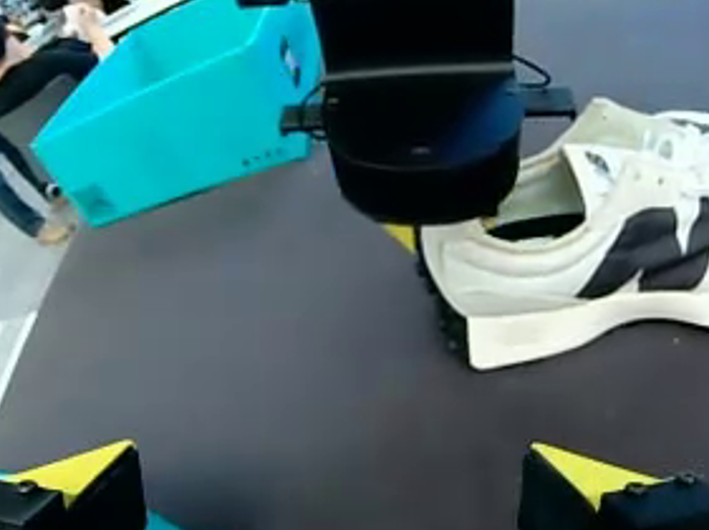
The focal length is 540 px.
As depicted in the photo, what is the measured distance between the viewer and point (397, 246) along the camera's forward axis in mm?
417

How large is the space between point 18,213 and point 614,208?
2.722m

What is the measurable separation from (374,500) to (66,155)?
1.638 ft

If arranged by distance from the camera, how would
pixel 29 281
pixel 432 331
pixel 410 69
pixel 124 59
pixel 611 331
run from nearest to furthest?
pixel 410 69
pixel 611 331
pixel 432 331
pixel 124 59
pixel 29 281

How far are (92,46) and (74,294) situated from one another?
1.427m

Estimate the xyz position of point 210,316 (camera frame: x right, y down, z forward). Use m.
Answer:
(-0.120, 0.044, 0.435)

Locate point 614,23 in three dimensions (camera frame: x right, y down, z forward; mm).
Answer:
(323, -293, 553)

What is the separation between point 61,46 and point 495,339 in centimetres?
174.9

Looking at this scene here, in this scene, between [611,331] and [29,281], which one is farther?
[29,281]

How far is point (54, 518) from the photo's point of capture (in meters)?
0.069

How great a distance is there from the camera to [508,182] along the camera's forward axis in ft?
0.556

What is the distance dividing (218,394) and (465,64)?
0.292m

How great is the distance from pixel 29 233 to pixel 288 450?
8.726ft

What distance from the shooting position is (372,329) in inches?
14.51

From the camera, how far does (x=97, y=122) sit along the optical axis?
51.2 cm

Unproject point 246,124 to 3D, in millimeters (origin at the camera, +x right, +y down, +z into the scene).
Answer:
(-111, -144, 527)

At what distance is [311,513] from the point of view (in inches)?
11.30

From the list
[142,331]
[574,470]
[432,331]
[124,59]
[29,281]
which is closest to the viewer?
[574,470]

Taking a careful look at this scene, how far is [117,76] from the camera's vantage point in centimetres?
72.5

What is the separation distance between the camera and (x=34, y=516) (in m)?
0.064

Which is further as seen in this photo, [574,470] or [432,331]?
[432,331]

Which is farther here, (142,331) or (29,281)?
(29,281)

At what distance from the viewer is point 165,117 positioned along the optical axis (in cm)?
51.4
